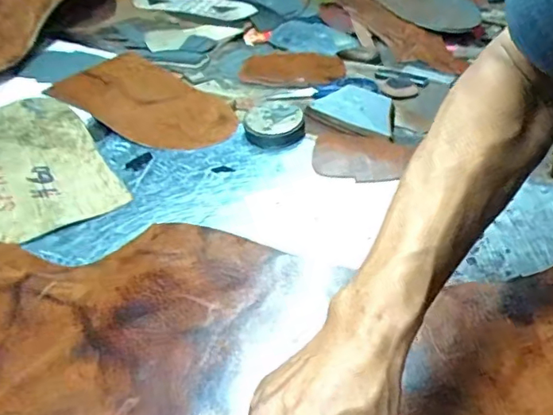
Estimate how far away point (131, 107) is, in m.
0.726
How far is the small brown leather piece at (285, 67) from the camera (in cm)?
85.9
